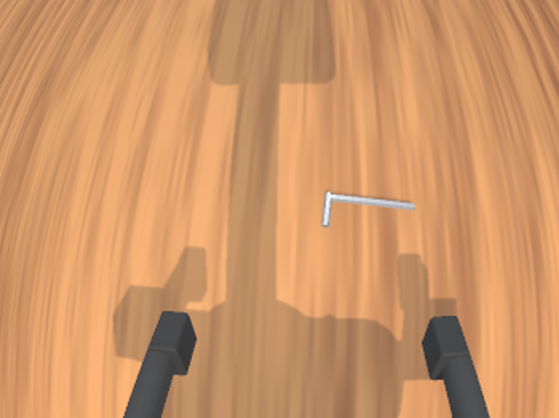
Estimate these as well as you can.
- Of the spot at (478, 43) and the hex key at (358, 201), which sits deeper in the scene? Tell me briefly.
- the spot at (478, 43)
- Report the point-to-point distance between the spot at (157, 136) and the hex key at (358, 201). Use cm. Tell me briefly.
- Estimated: 9.9 centimetres.
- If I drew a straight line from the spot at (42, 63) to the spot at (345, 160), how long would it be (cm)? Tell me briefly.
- Around 22.3 centimetres, point to point.
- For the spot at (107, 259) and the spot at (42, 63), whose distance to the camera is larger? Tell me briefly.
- Probably the spot at (42, 63).
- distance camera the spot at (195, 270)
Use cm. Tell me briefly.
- It's about 13.9 centimetres away.
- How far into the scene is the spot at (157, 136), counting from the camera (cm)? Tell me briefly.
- 16.5 centimetres or so.
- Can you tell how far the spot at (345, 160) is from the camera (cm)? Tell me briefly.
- Roughly 14.9 centimetres.
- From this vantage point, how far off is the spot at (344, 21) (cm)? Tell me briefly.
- 18.1 centimetres from the camera.
